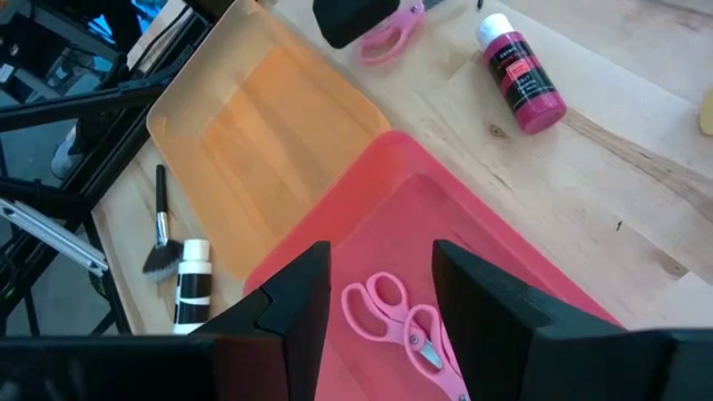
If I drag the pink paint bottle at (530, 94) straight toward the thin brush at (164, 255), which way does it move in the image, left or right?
left
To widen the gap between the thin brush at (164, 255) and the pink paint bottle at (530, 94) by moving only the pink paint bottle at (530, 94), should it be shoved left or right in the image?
right
